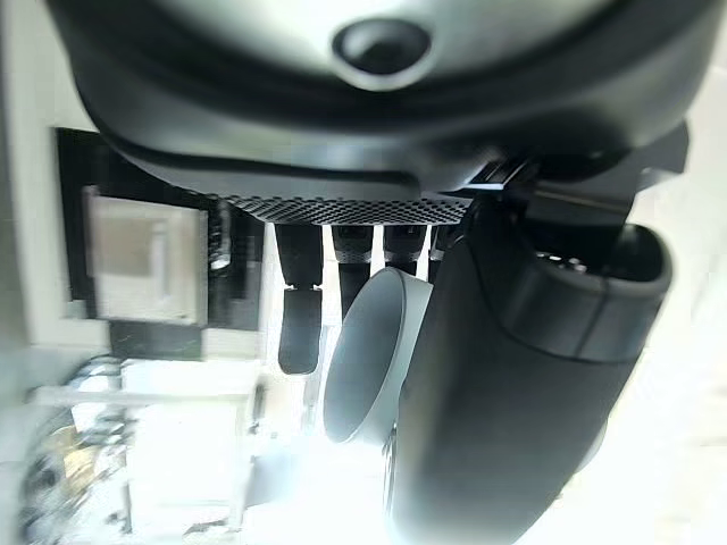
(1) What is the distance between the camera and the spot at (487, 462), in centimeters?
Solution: 6.8cm
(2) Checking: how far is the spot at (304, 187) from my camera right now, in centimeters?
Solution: 6.4cm
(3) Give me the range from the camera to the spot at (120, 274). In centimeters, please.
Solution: 81.6cm
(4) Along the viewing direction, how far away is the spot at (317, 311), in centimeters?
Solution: 15.9cm
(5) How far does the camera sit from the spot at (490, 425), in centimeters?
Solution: 6.4cm
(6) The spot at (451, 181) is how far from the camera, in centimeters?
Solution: 6.0cm
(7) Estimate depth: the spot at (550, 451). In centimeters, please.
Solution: 6.5cm
